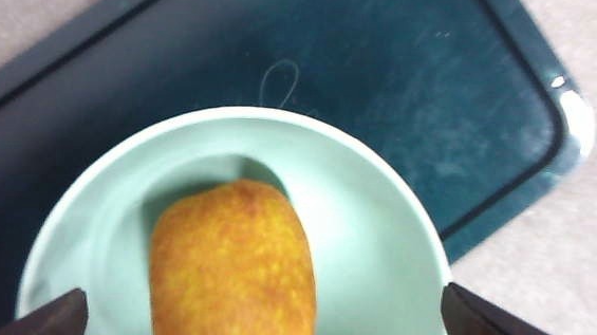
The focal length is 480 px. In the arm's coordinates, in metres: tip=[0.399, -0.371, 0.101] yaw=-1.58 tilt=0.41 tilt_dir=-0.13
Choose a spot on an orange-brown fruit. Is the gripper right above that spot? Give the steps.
Orange-brown fruit: pixel (232, 290)
Going straight down, the gripper lands at: (266, 285)
Offset right in the picture ≈ -0.010 m
Offset up in the picture ≈ -0.001 m
Picture right, in the arm's axes = (cos(yaw), sin(yaw)) = (cos(-1.58), sin(-1.58)) = (-0.009, -1.000)
Picture up, in the arm's axes = (-sin(yaw), cos(yaw)) = (1.000, -0.009)
Move = offset right × picture right + offset up × picture up = -0.010 × (-0.009, -1.000) + (-0.001) × (1.000, -0.009) = (-0.001, 0.010) m
Target = tip + move = (0.399, -0.371) + (-0.001, 0.010) = (0.398, -0.361) m
Length of the move = √((-0.001)² + 0.010²) = 0.010 m
Lined up (within 0.02 m)? 0.010 < 0.02, so yes
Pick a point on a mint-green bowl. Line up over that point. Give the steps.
Mint-green bowl: pixel (375, 247)
Going straight down, the gripper lands at: (266, 285)
Offset right in the picture ≈ 0.039 m
Offset up in the picture ≈ 0.008 m
Picture right, in the arm's axes = (cos(yaw), sin(yaw)) = (cos(-1.58), sin(-1.58)) = (-0.009, -1.000)
Picture up, in the arm's axes = (-sin(yaw), cos(yaw)) = (1.000, -0.009)
Move = offset right × picture right + offset up × picture up = 0.039 × (-0.009, -1.000) + 0.008 × (1.000, -0.009) = (0.008, -0.039) m
Target = tip + move = (0.399, -0.371) + (0.008, -0.039) = (0.407, -0.410) m
Length of the move = √(0.008² + (-0.039)²) = 0.040 m
Lined up to begin with (within 0.02 m)? 0.040 ≥ 0.02, so no
